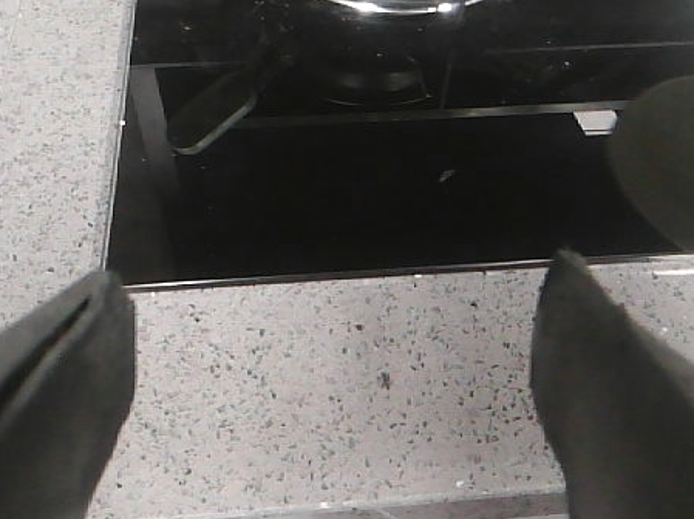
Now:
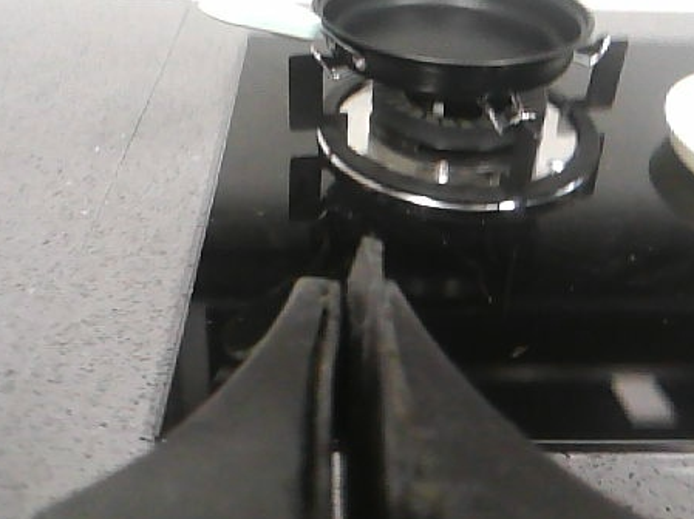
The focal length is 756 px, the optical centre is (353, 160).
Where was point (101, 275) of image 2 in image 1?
[27, 106]
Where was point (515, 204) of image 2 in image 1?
[453, 7]
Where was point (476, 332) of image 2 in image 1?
[408, 155]
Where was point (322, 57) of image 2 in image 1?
out of view
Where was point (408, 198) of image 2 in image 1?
[344, 2]
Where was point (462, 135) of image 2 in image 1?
out of view
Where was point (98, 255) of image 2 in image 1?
[20, 82]
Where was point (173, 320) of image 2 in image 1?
[107, 154]
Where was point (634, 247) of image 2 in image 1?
[570, 49]
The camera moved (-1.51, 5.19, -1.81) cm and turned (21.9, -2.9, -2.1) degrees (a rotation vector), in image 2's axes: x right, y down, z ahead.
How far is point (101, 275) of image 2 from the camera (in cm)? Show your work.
Match in image 1: (27, 106)
Lens distortion: small
Corrected for the turn = (27, 106) rotated by (-21.9, 2.9, 2.1) degrees = (55, 389)
Disparity in y = 389 - 275 = 114 px
Pixels from centre = 389 - 160 = 229 px
Depth = (focal length × move down - pixels from centre × move ahead) / disparity = (756 × 5.19 - 229 × (-1.81)) / 114 = (3923.64 - (-414.49)) / 114 = 4338.13 / 114 = 38.1 cm
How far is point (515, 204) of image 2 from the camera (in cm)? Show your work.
Match in image 1: (453, 7)
Lens distortion: small
Corrected for the turn = (453, 7) rotated by (-21.9, 2.9, 2.1) degrees = (493, 304)
Disparity in y = 304 - 204 = 100 px
Pixels from centre = 304 - 160 = 144 px
Depth = (focal length × move down - pixels from centre × move ahead) / disparity = (756 × 5.19 - 144 × (-1.81)) / 100 = (3923.64 - (-260.64)) / 100 = 4184.28 / 100 = 41.8 cm
